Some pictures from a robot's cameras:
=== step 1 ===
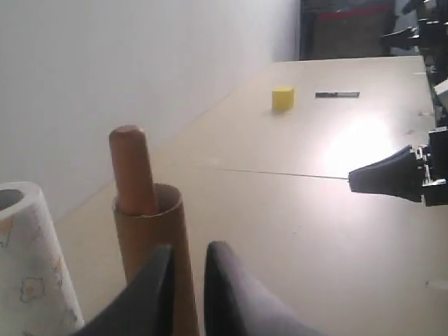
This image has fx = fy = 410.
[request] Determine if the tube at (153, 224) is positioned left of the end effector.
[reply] Yes.
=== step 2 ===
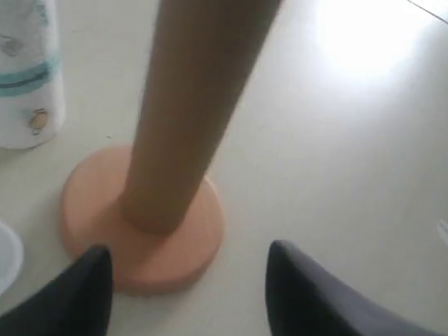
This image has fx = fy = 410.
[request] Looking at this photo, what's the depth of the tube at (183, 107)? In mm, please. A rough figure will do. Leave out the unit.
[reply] 197
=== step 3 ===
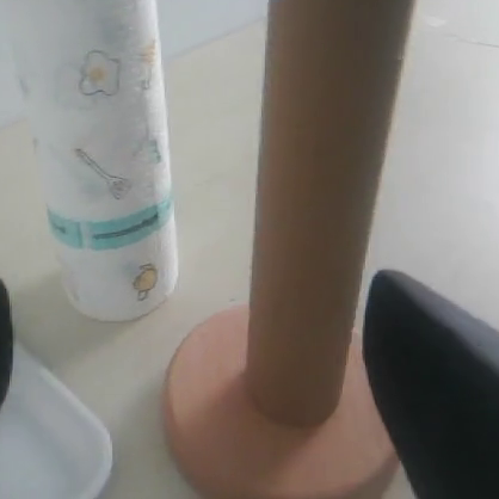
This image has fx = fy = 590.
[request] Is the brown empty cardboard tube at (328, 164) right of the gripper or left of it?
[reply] right
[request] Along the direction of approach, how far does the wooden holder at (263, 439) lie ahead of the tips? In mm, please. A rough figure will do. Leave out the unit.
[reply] 128
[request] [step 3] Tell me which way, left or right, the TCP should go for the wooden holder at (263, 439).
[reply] right
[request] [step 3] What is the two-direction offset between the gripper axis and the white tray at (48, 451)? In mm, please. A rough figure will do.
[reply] left 75 and down 168
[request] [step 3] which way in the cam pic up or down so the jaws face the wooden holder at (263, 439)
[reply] down
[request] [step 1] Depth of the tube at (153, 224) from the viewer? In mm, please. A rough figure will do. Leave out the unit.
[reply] 269
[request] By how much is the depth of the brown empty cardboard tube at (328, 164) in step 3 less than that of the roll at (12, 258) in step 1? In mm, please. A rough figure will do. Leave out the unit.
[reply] 128
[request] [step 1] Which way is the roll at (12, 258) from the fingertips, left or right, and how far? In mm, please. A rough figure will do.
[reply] left 150
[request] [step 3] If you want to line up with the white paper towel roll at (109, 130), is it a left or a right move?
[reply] left
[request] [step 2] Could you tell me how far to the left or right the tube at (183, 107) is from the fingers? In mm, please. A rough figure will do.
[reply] left 5
